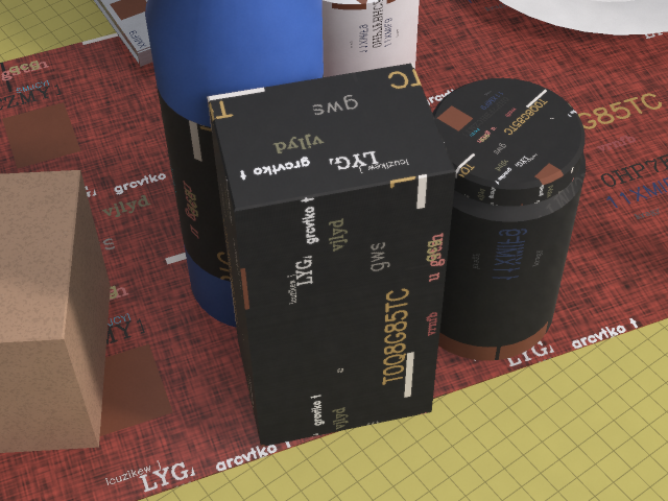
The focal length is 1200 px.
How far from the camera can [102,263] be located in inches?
24.95

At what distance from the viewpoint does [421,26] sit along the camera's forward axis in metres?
0.789

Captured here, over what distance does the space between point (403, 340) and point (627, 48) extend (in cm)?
32.4

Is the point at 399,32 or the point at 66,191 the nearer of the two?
the point at 66,191

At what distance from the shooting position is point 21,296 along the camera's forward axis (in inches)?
21.01

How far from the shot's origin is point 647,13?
0.778m

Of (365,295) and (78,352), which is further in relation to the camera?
(78,352)

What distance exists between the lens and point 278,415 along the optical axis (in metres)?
0.573

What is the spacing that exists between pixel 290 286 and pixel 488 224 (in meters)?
0.098

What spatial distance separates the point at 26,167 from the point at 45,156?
13 mm

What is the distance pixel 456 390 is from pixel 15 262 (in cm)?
22.8

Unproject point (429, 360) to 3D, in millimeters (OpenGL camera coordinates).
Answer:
(45, -52, -566)

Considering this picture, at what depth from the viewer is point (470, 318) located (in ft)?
1.938

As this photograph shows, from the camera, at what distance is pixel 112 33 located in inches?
31.06

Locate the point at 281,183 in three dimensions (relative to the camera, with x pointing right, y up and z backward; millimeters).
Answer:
(-20, 26, -461)

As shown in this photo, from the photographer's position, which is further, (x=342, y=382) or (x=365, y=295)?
(x=342, y=382)

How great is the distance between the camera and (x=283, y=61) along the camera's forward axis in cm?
49.9
